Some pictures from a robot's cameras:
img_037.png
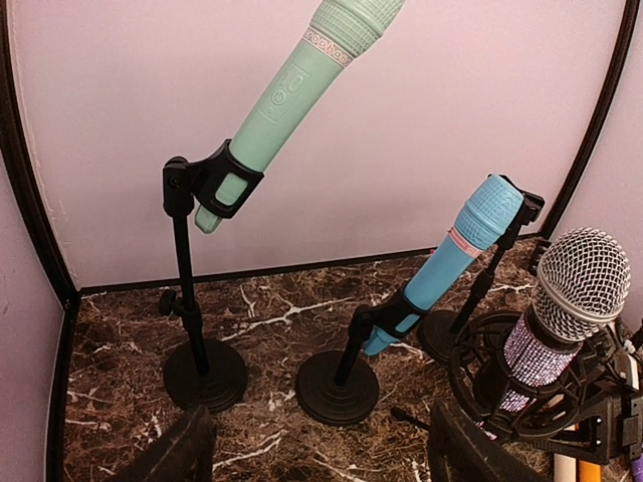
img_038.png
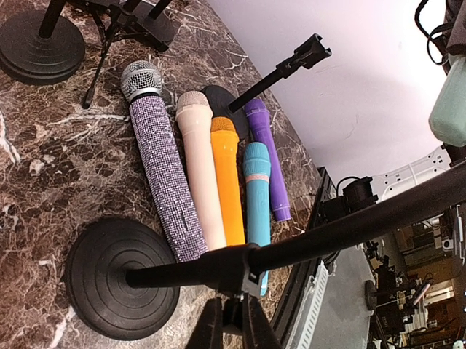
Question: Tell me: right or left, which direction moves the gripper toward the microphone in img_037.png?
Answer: right

